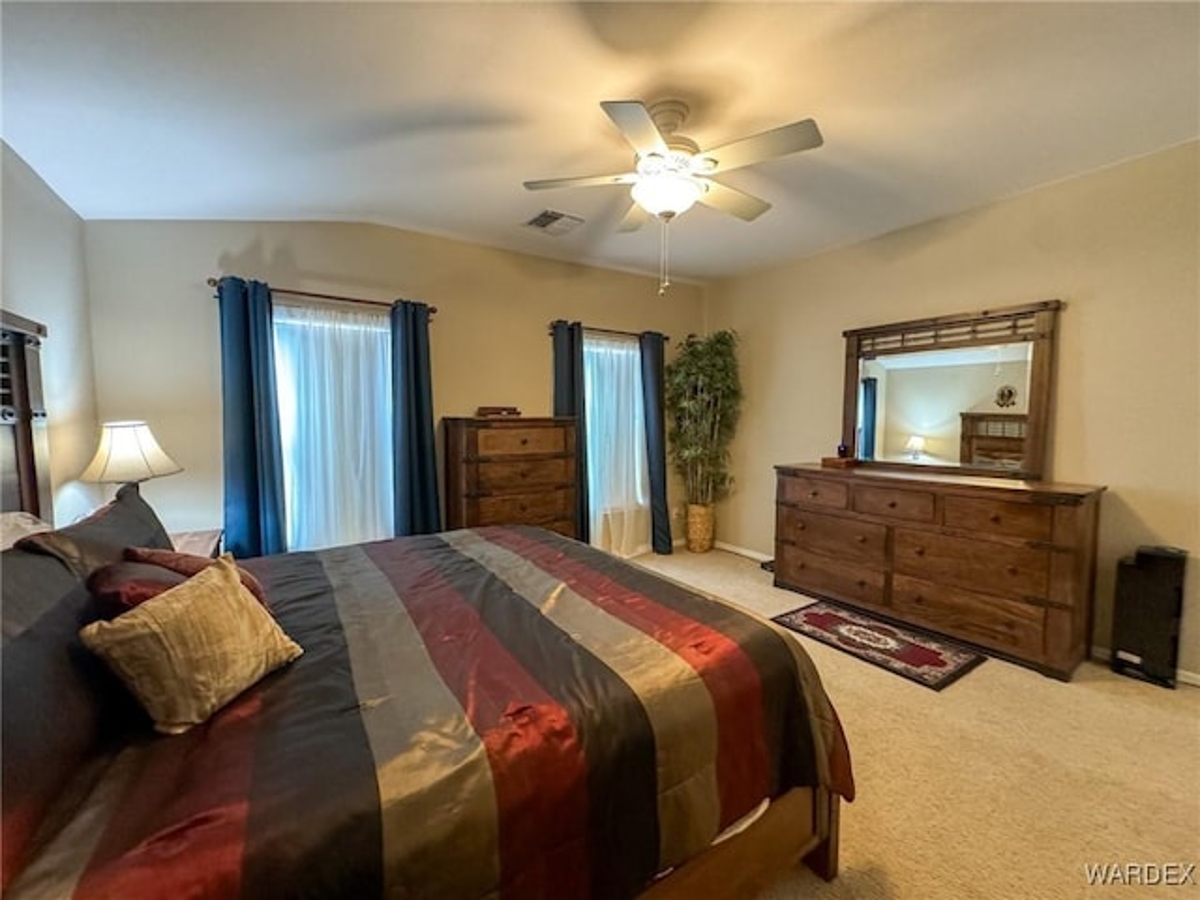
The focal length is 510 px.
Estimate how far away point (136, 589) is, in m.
1.141
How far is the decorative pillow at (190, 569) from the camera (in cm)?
137.9
